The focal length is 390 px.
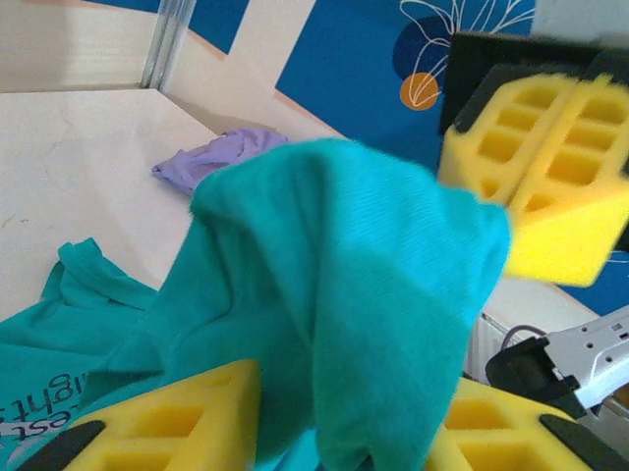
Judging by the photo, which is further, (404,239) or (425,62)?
(425,62)

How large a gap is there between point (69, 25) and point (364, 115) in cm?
47.5

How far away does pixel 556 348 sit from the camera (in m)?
0.39

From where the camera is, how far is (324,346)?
0.214ft

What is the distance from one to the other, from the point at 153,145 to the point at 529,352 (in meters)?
0.58

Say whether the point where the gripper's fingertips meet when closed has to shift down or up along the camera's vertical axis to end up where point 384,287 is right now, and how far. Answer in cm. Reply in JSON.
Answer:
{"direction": "up", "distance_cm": 2.6}

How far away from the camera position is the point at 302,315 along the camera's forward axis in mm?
73

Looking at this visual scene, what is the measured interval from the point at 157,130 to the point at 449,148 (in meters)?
0.63

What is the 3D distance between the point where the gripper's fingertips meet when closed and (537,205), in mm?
68

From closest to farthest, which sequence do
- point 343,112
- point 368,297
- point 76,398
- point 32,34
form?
point 368,297
point 76,398
point 32,34
point 343,112

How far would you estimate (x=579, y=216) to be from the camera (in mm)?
91

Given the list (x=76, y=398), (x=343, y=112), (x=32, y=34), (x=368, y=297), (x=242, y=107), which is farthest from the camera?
(x=242, y=107)

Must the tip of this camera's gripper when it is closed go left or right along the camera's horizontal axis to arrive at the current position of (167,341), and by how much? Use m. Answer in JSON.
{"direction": "left", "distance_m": 0.042}

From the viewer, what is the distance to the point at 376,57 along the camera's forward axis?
0.64m

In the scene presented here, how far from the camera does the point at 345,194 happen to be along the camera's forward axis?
6.9 cm

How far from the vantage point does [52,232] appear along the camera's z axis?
1.290ft

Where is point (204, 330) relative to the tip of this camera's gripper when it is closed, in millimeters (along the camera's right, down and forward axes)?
(-31, -9, 10)

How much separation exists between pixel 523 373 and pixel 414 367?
0.40 m

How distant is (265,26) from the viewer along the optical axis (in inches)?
26.78

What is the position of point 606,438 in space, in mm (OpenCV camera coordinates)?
(469, 327, 617)

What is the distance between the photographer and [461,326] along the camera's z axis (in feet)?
0.20

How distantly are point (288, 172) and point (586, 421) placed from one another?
772 millimetres

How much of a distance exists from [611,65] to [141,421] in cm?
15.1

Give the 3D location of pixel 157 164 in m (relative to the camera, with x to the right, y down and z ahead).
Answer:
(-0.234, -0.105, 0.572)

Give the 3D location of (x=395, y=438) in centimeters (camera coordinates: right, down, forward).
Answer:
(1.3, 3.2, 6.0)

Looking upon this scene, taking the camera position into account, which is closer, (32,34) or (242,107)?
(32,34)

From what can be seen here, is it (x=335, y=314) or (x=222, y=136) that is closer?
(x=335, y=314)
